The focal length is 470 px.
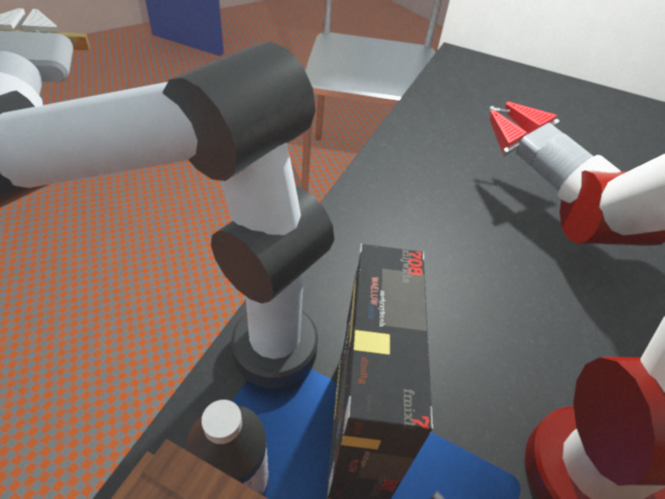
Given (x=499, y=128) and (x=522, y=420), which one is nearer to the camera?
(x=522, y=420)

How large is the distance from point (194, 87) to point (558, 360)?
0.552m

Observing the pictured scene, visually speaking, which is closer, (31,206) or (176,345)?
(176,345)

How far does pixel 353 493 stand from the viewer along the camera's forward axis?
434mm

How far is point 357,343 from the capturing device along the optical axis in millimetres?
357

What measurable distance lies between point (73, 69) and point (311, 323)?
7.699ft

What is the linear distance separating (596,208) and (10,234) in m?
1.701

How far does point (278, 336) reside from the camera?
1.677ft

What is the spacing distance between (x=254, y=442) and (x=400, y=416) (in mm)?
141

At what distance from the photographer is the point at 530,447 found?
51.2 centimetres

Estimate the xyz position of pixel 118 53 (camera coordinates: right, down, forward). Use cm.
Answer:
(-112.0, -102.4, 245.7)

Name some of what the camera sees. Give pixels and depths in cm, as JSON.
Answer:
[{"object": "box", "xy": [381, 377], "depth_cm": 33.9}, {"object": "bottle", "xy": [232, 443], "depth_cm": 37.5}]

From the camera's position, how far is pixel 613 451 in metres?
0.392

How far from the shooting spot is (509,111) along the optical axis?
769 millimetres

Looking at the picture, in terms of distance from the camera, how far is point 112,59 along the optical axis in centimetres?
241.0

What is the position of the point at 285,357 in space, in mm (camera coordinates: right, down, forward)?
(-55, 125, 546)

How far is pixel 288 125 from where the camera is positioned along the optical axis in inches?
14.06

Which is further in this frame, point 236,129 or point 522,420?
point 522,420
